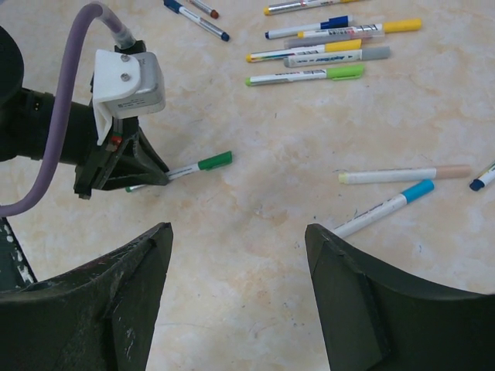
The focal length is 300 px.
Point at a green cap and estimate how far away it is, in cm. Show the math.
Position in the image: (351, 73)
Edge pixels: (326, 75), (363, 70)
Apparent size = √((363 − 326)² + (75 − 70)²) = 37 px
Real size ≈ 4.1 cm
Distance from the camera = focal length × real size / apparent size = 300 × 4.1 / 37 = 33.2 cm
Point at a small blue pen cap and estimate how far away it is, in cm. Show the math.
Position in the image: (425, 187)
Edge pixels: (405, 197), (433, 183)
Apparent size = √((433 − 405)² + (197 − 183)²) = 31 px
Real size ≈ 3.1 cm
Distance from the camera = focal length × real size / apparent size = 300 × 3.1 / 31 = 30.0 cm
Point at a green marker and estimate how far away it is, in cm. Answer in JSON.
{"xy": [220, 160], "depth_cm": 35.6}
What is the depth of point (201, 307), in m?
0.323
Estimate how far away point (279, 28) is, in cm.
40.4
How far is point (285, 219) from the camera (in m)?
0.328
